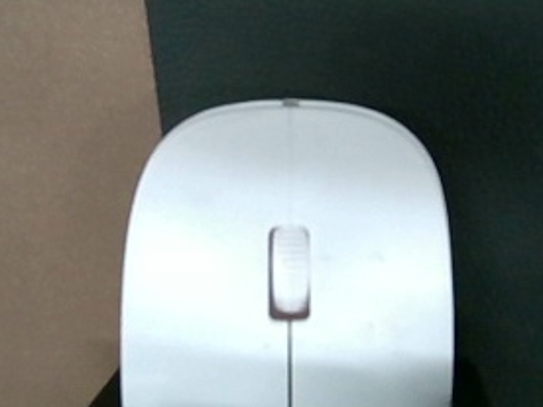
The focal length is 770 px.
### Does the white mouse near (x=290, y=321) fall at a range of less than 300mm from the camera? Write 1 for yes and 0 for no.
1

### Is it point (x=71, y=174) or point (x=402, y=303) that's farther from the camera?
point (x=71, y=174)

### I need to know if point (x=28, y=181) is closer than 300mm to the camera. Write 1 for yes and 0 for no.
1

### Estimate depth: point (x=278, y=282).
129mm

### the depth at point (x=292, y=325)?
130mm

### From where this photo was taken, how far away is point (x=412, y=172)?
127mm

